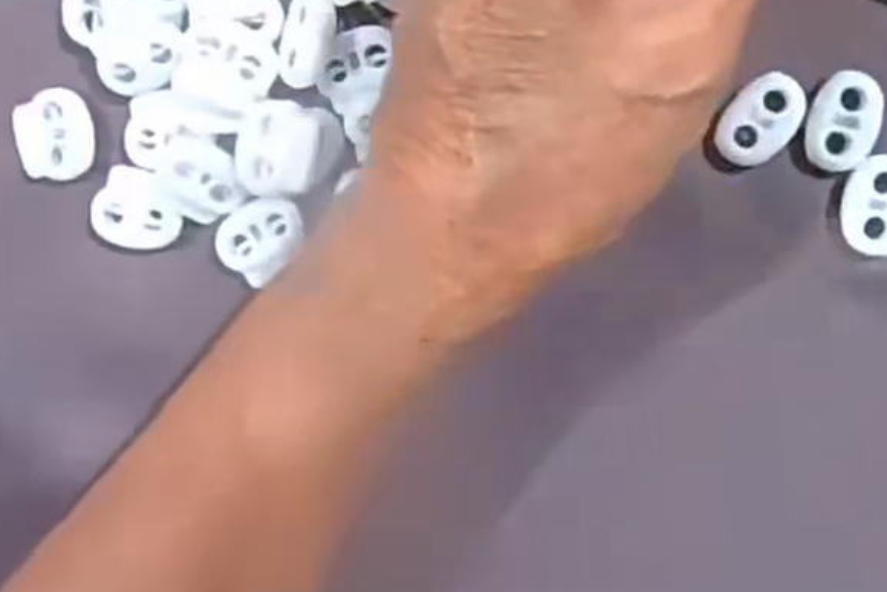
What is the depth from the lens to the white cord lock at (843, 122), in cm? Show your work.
Opposite edges: (843, 70), (843, 174)
True size across the view ≈ 2.3 cm
Apparent size = 174 - 70 = 104 px
Focal length ≈ 1070 px
Depth = focal length · true size / apparent size = 1070 · 2.3 / 104 = 23.7 cm
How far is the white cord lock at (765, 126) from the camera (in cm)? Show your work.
Opposite edges: (794, 79), (725, 163)
True size across the view ≈ 2.4 cm
Apparent size = √((794 - 725)² + (163 - 79)²) = 109 px
Depth = focal length · true size / apparent size = 1070 · 2.4 / 109 = 23.6 cm
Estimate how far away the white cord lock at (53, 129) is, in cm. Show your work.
Opposite edges: (54, 87), (54, 182)
True size across the view ≈ 2.3 cm
Apparent size = 182 - 87 = 95 px
Depth = focal length · true size / apparent size = 1070 · 2.3 / 95 = 25.9 cm
